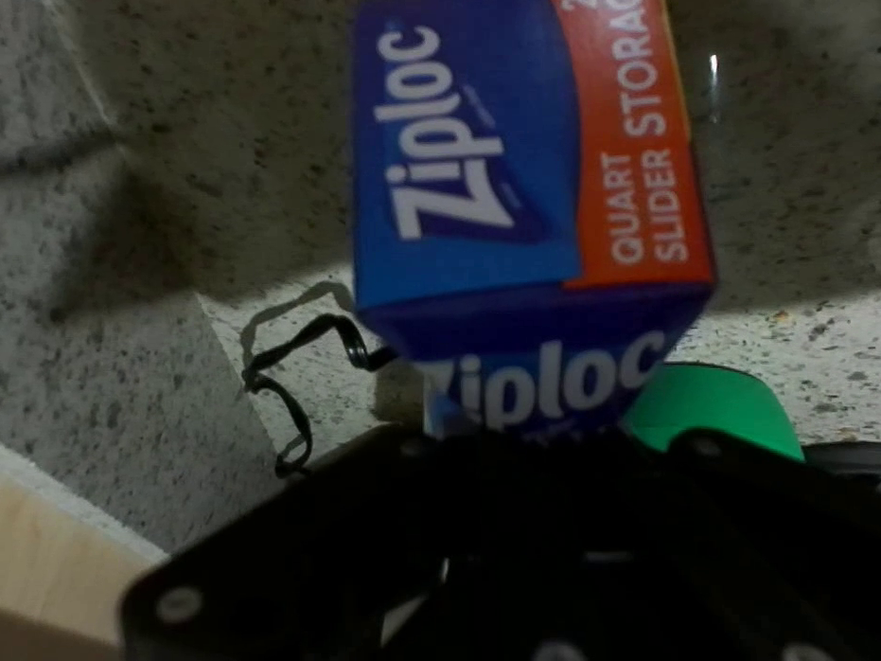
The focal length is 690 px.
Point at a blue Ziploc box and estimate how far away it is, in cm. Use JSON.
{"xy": [537, 278], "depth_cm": 9.4}
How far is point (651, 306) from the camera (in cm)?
9.4
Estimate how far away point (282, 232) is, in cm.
25.9
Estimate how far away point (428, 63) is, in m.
0.107
